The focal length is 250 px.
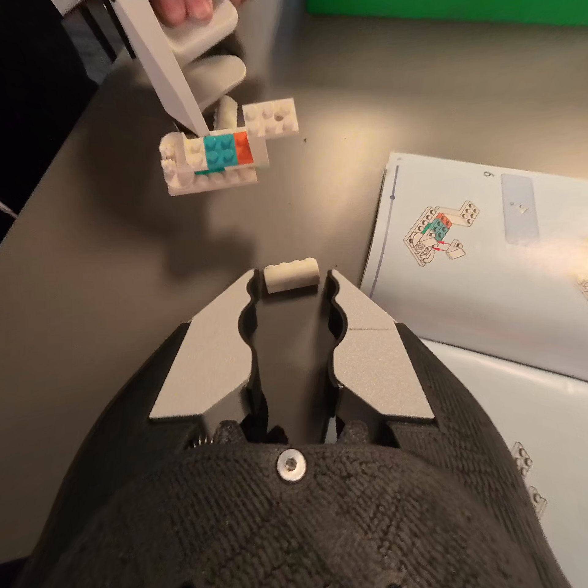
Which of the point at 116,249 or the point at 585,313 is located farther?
the point at 116,249

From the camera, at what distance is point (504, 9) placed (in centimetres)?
20.6

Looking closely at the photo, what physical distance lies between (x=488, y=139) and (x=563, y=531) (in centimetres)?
23.3

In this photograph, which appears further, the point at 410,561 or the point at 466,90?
the point at 466,90

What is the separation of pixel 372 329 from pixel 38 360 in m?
0.19

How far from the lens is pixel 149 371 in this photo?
7.5 centimetres

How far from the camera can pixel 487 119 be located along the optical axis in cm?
18.6

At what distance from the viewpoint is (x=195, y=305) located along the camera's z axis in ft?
0.51

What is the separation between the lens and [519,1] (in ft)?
0.66

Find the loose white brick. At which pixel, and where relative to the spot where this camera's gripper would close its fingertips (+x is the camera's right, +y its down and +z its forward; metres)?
(291, 278), offset (-0.001, 0.004, -0.007)

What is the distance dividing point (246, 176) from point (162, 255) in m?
0.08

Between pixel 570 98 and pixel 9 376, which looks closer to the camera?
pixel 9 376

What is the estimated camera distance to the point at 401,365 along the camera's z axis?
0.08 meters

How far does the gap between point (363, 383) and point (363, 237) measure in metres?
0.12

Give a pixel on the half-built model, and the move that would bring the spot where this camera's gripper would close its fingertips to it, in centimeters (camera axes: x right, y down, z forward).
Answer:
(216, 156), offset (-3.9, -5.7, -2.8)

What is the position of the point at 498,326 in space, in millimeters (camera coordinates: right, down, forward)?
(106, 17, 128)

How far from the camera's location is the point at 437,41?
8.35 inches

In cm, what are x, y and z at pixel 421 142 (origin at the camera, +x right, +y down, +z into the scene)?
(9.5, -11.3, 18.3)

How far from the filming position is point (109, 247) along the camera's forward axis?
0.17 metres
